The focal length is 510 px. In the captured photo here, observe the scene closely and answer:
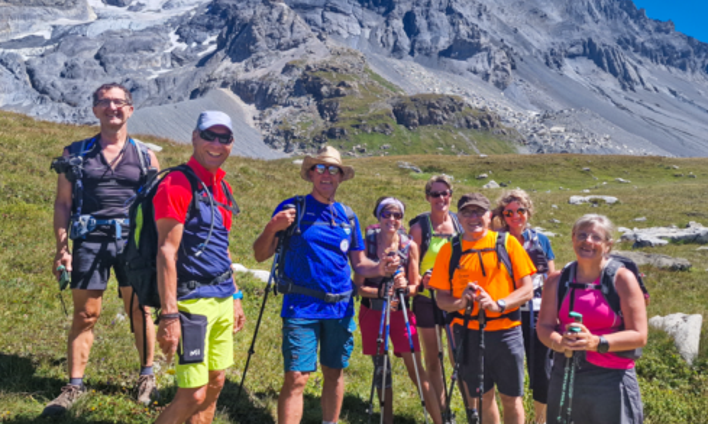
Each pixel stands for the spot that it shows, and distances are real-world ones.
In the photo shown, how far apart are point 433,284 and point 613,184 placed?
51.1 meters

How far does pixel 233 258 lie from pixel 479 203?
9.42 m

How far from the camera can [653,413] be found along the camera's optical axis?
27.6 ft

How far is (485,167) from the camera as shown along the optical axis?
5773 cm

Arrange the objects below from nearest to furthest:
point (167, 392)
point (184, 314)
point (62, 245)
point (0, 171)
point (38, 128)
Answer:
1. point (184, 314)
2. point (62, 245)
3. point (167, 392)
4. point (0, 171)
5. point (38, 128)

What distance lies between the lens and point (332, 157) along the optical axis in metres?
5.87

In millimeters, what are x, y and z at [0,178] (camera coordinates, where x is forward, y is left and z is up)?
(13498, 9644, 907)

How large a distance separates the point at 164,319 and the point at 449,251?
10.5ft

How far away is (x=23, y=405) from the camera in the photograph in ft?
17.5

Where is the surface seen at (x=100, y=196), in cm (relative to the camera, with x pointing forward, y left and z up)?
(575, 292, 18)

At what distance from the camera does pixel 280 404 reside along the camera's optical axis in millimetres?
5610

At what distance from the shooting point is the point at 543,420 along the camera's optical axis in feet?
22.9

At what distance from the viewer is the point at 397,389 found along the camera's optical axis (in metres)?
8.30

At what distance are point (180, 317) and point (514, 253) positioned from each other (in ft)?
11.9

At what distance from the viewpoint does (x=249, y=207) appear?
1852cm

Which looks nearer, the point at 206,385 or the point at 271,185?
the point at 206,385

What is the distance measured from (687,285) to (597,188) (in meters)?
31.8

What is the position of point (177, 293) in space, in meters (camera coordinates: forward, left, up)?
(4.55, 1.61, -0.74)

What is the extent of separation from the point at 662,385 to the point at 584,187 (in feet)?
139

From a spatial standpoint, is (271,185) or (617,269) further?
(271,185)

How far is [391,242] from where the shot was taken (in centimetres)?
642

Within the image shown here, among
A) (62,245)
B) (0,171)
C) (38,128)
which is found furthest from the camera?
(38,128)

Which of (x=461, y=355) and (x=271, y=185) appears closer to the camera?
(x=461, y=355)
